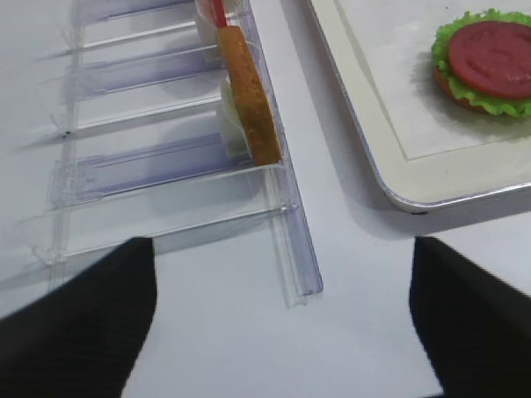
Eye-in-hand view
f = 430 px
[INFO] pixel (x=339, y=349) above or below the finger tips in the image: below
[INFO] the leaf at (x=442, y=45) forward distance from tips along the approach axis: 10.4 inches
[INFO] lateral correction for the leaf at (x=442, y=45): right 5.3 inches
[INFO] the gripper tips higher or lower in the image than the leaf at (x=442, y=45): lower
